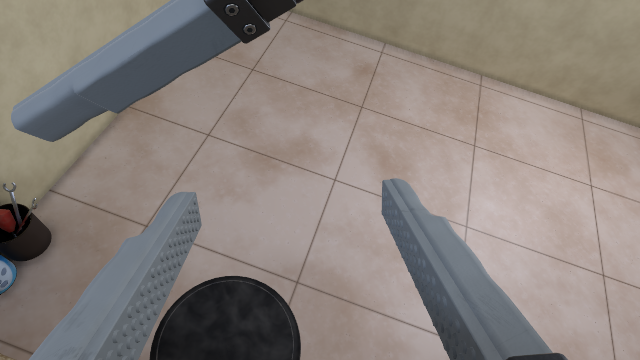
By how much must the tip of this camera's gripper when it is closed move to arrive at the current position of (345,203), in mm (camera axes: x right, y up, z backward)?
(123, -92, -1458)

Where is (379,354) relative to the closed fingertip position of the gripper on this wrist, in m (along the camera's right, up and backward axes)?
(0.220, -0.597, -1.138)

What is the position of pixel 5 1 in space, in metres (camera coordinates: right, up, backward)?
(-0.882, 0.501, -1.052)

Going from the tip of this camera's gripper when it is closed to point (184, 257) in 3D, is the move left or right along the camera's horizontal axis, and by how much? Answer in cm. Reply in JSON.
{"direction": "left", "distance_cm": 3.9}

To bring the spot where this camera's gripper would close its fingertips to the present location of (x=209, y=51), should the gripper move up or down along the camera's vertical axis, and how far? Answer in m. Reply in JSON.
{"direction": "up", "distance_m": 0.055}

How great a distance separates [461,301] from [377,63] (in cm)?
223.4

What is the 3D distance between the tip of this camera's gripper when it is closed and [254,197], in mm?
1432

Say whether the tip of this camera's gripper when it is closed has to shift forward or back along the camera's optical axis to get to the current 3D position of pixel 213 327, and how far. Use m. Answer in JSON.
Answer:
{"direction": "forward", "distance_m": 0.686}

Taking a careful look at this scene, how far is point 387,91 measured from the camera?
6.779 feet

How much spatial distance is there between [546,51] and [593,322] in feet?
4.567

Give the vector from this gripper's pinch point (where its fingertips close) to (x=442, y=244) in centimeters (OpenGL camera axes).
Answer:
(5.0, -0.9, 5.4)

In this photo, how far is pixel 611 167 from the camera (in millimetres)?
2000

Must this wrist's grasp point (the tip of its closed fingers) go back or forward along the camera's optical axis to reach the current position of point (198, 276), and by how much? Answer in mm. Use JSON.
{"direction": "forward", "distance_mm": 1192}

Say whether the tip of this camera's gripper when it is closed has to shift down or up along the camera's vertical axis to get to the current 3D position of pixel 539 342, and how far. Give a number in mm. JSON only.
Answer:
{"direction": "down", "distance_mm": 24}

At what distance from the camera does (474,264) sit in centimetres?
10.4

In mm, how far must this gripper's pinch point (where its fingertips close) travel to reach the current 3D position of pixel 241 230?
1362

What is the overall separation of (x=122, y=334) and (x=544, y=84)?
2.577 m

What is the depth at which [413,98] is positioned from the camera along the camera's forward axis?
6.780 feet

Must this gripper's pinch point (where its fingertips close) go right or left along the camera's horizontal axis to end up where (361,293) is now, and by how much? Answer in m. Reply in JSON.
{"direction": "right", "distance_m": 0.169}

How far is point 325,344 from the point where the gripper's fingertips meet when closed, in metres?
1.260
